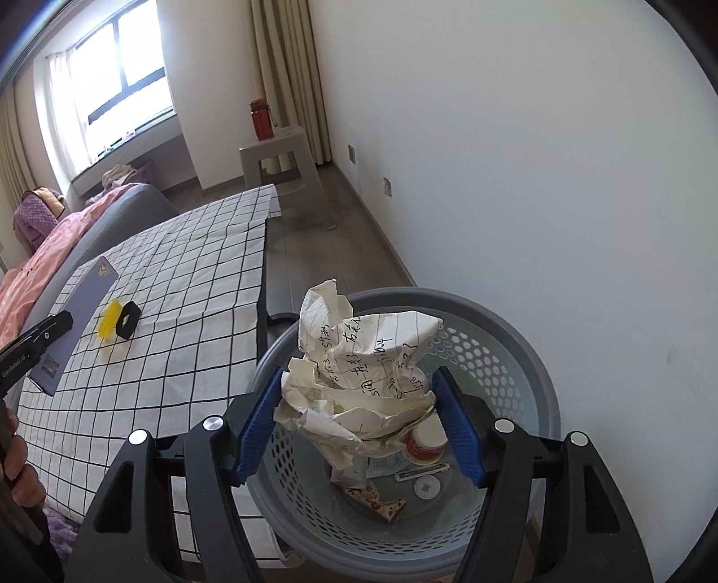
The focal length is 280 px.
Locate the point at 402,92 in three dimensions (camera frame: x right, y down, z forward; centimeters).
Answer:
(10.2, -50.1, 52.1)

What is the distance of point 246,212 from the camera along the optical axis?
49.8 cm

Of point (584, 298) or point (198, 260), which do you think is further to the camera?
point (198, 260)

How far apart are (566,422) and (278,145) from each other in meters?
1.189

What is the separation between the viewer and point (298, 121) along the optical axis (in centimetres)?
152.5

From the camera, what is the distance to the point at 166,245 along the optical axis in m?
0.473

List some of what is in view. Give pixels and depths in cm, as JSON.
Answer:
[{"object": "grey perforated bin", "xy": [507, 354], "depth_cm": 23.1}, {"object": "crumpled paper ball", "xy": [359, 377], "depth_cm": 10.1}]

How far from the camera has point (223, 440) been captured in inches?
2.56

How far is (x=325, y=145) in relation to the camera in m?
1.729

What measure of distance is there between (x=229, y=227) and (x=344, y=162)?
118.1 centimetres

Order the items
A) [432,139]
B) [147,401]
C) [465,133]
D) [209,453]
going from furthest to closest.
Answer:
[432,139]
[465,133]
[147,401]
[209,453]

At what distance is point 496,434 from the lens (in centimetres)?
6.6

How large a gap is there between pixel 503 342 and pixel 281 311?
79.9 cm

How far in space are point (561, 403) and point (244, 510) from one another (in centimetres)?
41.3

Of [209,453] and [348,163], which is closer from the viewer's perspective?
[209,453]

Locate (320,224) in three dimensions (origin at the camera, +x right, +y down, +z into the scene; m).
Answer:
(-0.185, -0.358, 1.264)

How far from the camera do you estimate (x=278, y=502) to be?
151mm

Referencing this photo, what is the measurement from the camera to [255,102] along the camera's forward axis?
848 mm
